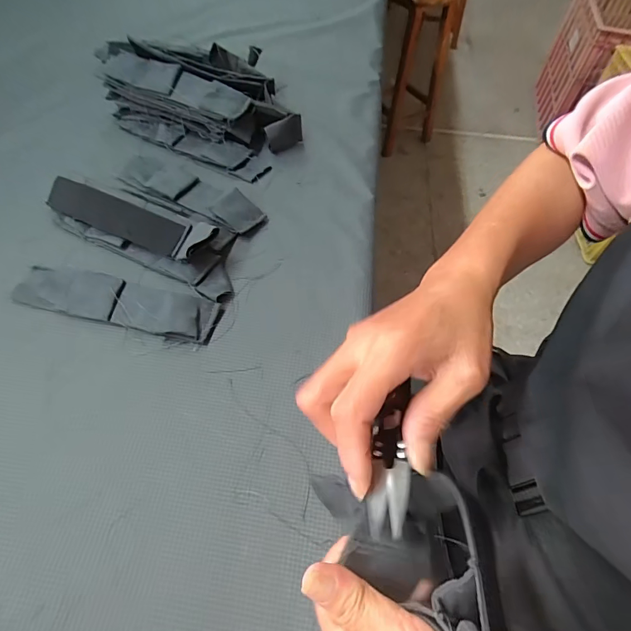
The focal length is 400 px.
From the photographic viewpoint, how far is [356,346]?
202mm

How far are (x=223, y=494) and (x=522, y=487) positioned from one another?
21.2cm

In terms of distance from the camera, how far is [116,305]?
0.393 meters

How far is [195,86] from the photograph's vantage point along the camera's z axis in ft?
1.834

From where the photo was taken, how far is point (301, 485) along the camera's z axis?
0.310m

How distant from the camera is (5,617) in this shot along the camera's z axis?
26.2cm

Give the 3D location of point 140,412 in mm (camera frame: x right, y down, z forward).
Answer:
(-151, 83, 345)

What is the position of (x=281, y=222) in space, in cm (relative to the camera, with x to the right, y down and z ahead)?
(-4.1, -11.2, 47.9)

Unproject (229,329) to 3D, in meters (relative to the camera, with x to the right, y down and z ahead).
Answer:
(-0.084, 0.013, 0.393)

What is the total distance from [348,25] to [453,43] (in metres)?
1.713

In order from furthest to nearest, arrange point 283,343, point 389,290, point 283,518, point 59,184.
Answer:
point 389,290, point 59,184, point 283,343, point 283,518

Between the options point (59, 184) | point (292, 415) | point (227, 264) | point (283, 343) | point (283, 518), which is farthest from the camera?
point (59, 184)

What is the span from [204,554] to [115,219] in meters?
0.350

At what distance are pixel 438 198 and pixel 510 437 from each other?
5.428ft

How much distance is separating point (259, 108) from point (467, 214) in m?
1.450

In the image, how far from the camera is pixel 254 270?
0.437m

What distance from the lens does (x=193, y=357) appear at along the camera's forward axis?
14.69 inches

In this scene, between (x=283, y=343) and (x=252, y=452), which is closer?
(x=252, y=452)

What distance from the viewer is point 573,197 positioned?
0.945 feet

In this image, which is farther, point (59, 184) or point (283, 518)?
point (59, 184)

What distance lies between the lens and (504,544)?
261mm

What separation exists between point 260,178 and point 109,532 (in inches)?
16.31

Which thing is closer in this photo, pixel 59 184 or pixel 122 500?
pixel 122 500
